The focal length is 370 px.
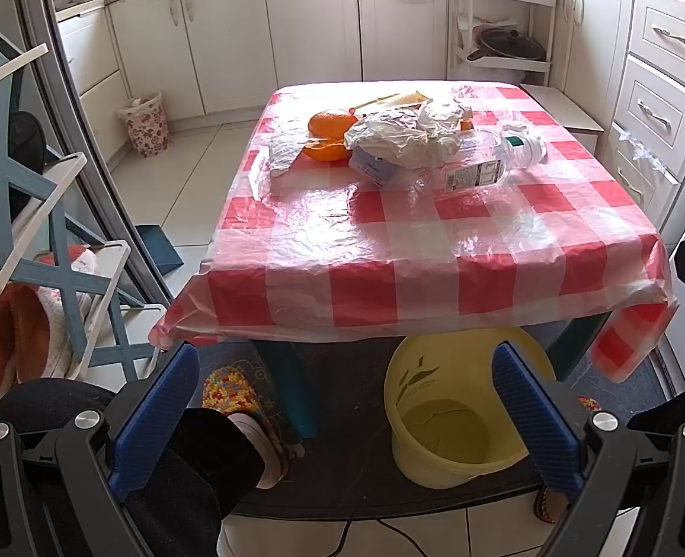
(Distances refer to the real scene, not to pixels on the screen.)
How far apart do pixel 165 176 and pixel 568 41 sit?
1598mm

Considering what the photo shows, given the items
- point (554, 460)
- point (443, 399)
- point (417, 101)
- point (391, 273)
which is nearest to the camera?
point (554, 460)

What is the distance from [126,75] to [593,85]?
1868 mm

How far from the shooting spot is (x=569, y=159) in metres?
0.415

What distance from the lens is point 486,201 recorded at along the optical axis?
0.361 meters

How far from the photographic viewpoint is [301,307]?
311 millimetres

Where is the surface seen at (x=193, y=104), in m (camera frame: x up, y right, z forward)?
(0.767, -0.677, 1.408)

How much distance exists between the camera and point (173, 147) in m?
1.437

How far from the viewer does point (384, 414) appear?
63.9 centimetres

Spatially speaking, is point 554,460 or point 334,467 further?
point 334,467

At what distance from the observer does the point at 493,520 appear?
48.4 centimetres

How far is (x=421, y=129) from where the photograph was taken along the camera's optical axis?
0.322 m

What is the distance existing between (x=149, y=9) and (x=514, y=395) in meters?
1.701

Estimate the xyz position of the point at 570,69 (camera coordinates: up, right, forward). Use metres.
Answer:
(0.709, 0.806, 0.936)

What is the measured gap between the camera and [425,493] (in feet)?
1.744

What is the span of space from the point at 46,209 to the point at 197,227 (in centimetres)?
77.2

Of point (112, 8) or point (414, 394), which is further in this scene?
point (112, 8)

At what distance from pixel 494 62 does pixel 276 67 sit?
2.868 ft

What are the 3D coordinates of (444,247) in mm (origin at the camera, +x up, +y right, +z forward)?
(27, 91, 317)

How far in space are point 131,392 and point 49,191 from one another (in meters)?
0.372

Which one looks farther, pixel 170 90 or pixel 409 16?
pixel 170 90

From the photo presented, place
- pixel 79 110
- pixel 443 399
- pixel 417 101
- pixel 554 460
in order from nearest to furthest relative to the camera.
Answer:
pixel 554 460 < pixel 417 101 < pixel 79 110 < pixel 443 399

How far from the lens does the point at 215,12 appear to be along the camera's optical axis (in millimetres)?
1103
